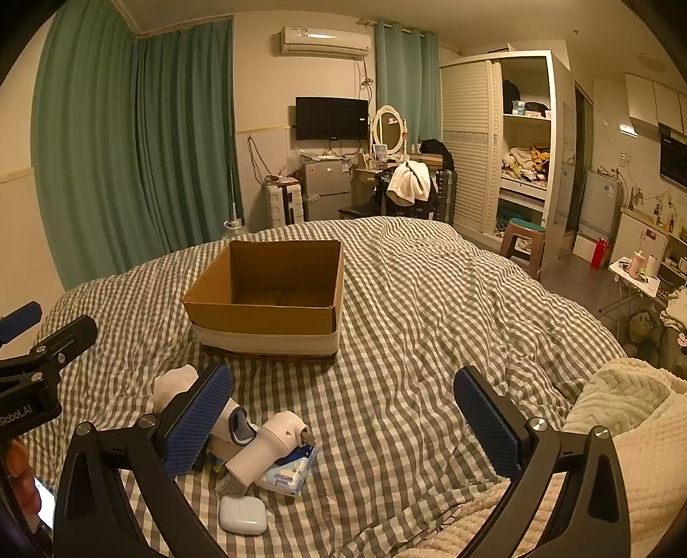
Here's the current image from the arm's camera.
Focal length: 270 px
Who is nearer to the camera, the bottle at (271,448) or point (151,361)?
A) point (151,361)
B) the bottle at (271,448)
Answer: B
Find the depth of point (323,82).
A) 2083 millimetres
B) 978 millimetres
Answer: A
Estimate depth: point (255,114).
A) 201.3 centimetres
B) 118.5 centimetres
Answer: A
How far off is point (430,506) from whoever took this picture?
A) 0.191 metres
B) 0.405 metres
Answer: A
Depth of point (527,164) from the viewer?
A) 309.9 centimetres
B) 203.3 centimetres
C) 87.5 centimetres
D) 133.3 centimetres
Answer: B
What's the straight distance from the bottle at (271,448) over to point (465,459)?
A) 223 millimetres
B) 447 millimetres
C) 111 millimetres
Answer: A
